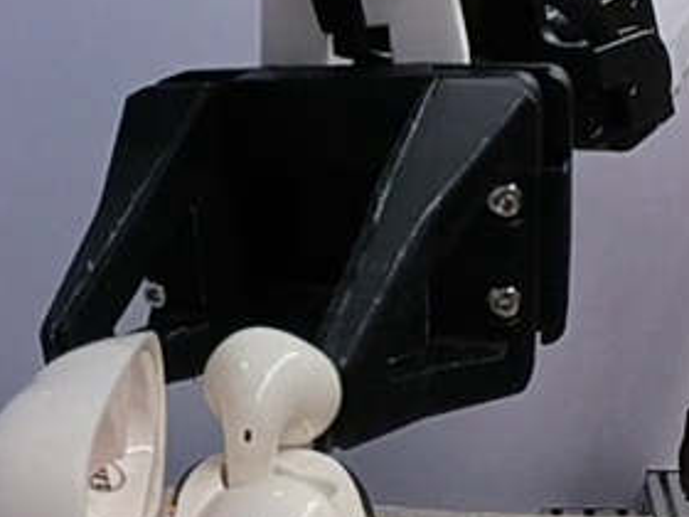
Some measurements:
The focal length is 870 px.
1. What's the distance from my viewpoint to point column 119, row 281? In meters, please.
0.151 meters.
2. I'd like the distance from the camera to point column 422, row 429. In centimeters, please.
81.5 centimeters.
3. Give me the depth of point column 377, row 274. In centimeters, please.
13.2 centimeters.
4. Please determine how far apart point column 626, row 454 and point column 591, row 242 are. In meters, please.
0.205 meters.
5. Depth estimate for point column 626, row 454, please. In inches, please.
30.7 inches.
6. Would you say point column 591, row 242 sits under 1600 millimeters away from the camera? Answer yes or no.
Yes.
